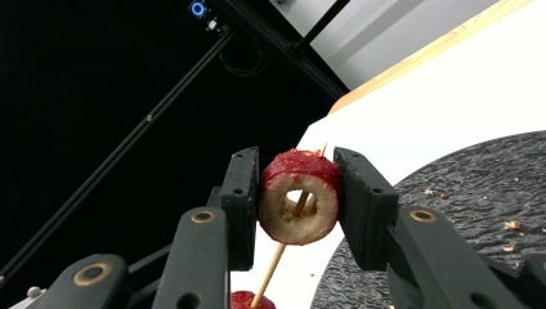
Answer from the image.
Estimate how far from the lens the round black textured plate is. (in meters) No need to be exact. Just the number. 0.16
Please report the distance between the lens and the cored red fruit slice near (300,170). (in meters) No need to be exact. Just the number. 0.09
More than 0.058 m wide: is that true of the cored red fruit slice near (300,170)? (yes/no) No.
